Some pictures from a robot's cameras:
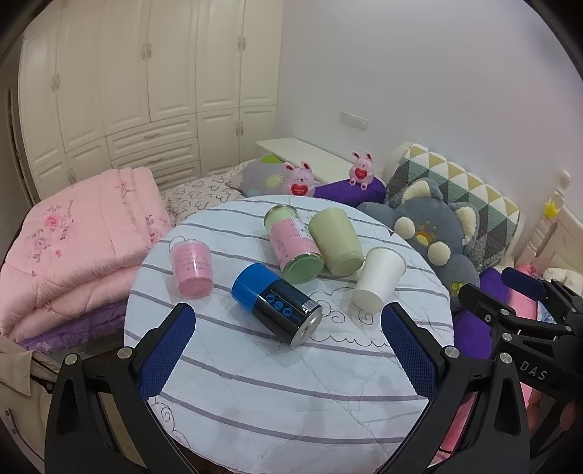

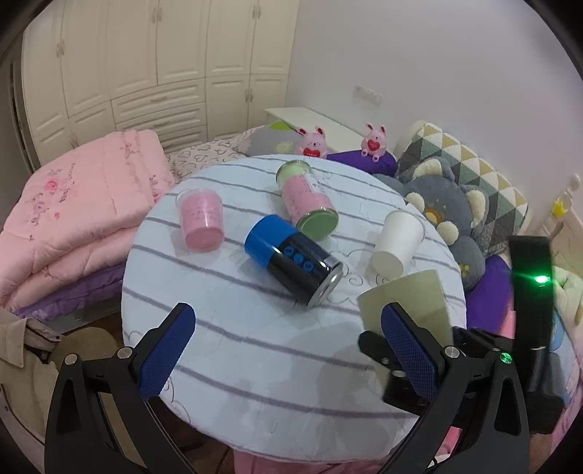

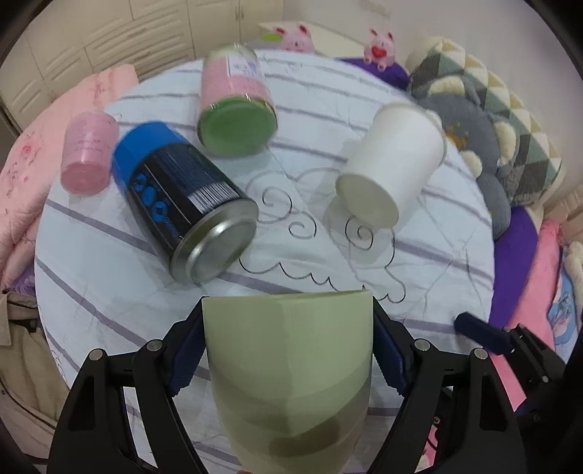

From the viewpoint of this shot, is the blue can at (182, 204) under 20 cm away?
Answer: yes
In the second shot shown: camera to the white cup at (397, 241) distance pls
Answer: 27.9 cm
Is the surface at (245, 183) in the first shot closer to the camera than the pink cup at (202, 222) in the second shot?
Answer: no
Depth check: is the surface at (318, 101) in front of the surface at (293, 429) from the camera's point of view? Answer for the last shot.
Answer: no
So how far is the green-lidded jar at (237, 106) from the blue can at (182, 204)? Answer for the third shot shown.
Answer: 8.7 cm
